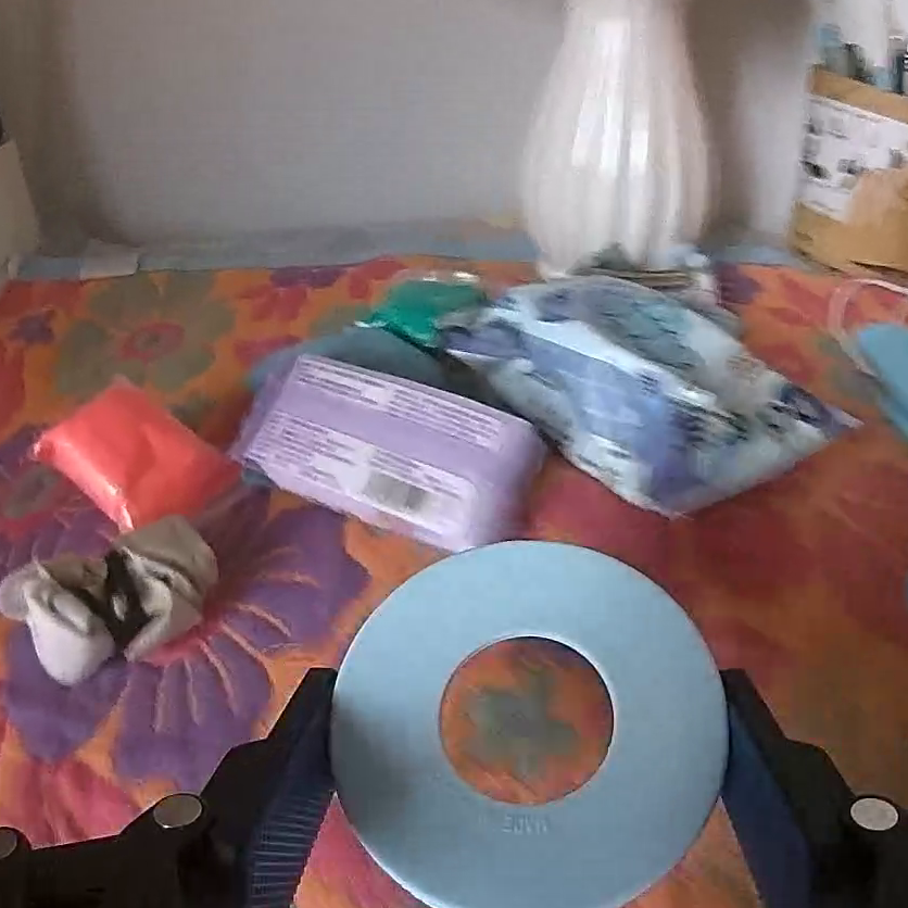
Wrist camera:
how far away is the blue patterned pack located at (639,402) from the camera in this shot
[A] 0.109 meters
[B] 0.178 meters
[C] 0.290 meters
B
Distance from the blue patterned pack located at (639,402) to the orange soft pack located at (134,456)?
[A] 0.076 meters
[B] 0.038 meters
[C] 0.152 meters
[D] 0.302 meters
C
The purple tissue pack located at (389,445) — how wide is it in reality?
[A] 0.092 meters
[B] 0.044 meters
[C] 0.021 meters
B
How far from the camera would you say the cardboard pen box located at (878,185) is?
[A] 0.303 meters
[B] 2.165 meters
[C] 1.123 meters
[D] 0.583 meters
A
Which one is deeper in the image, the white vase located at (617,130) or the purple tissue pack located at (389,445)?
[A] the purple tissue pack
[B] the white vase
B
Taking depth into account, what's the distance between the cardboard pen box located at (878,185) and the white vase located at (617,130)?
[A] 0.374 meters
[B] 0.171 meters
B
